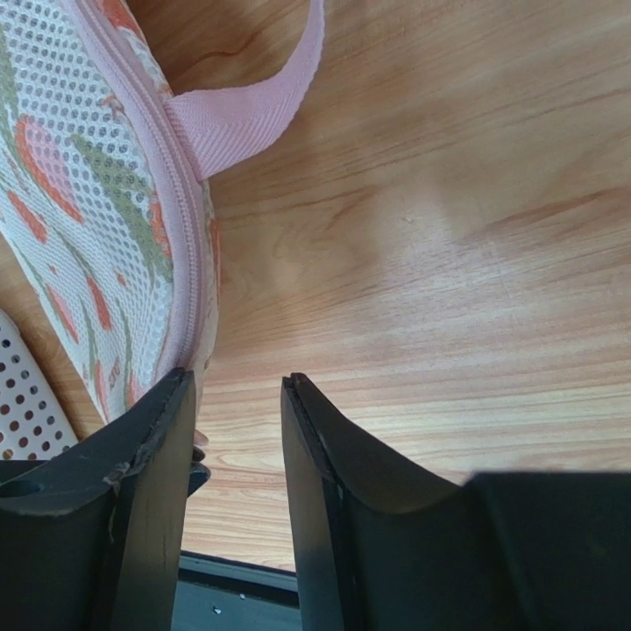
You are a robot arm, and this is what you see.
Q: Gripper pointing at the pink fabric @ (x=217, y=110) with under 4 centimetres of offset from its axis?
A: no
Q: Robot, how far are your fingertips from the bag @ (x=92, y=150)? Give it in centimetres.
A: The gap is 7.8 centimetres.
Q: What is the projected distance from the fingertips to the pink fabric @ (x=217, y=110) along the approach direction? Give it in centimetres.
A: Approximately 4.6 centimetres.
